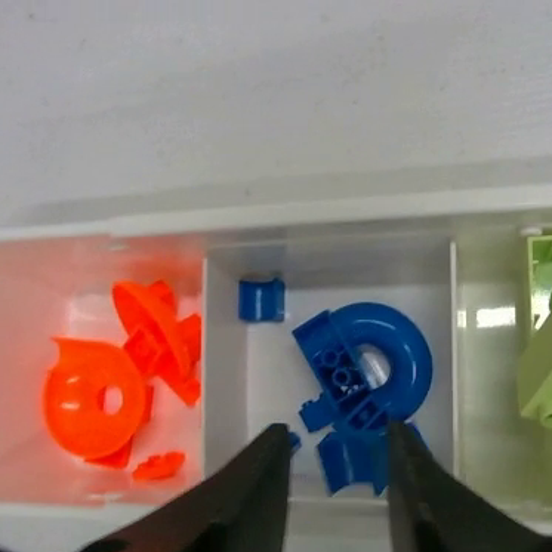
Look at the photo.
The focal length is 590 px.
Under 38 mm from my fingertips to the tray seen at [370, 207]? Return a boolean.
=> False
